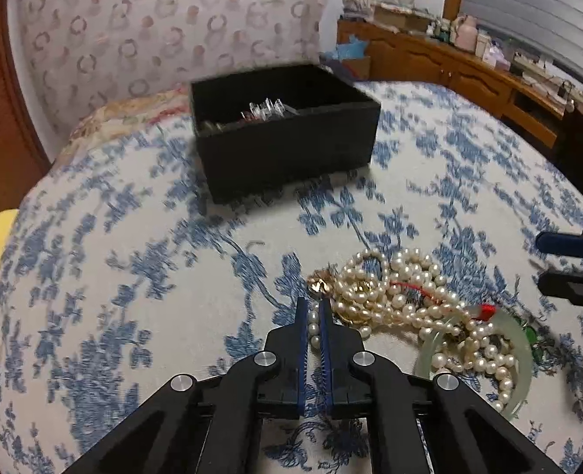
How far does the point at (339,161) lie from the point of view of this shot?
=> 19.5 cm
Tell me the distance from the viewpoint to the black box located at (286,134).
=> 16.1 cm
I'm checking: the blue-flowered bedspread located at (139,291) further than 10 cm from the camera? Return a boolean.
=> True
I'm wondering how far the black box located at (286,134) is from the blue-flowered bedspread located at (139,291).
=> 13.3 cm
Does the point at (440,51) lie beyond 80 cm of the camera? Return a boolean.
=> True
